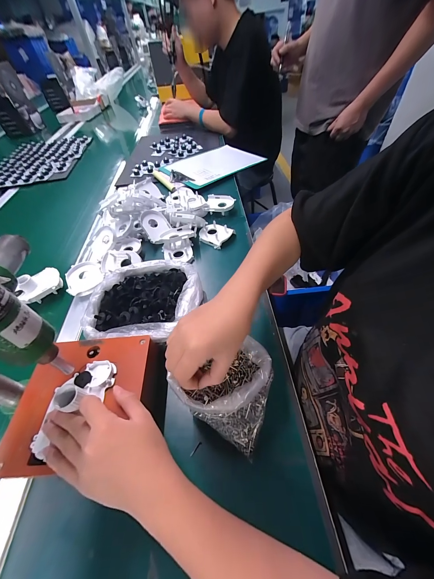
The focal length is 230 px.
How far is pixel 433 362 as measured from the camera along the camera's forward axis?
18.2 cm

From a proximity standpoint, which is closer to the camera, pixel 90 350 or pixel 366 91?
pixel 90 350

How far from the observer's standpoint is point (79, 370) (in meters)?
0.299

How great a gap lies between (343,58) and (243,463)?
91.5 cm

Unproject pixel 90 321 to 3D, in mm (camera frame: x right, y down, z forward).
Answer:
(-198, 51, 363)

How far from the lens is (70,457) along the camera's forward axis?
226 mm

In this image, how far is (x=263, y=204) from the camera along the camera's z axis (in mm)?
1813

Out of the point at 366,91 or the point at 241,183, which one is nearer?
the point at 366,91

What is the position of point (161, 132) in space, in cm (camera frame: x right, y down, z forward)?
(-25.2, -71.5, 105.4)

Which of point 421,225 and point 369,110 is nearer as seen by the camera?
point 421,225

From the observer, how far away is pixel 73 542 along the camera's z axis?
0.251m

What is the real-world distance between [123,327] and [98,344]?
0.041 meters

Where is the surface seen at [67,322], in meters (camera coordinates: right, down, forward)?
(-0.304, 0.067, 0.472)

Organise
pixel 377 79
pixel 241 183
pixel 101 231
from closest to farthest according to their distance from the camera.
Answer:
pixel 101 231
pixel 377 79
pixel 241 183

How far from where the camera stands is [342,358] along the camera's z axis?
0.851ft

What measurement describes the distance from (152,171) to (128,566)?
0.893 meters

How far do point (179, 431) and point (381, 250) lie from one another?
1.071 ft

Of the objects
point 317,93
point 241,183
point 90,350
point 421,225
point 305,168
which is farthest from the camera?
point 241,183

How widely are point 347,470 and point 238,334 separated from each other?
213 millimetres

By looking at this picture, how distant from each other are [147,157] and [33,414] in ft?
2.953

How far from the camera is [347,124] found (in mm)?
710

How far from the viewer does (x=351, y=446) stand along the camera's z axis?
0.257 meters

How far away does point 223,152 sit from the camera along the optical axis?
847 mm
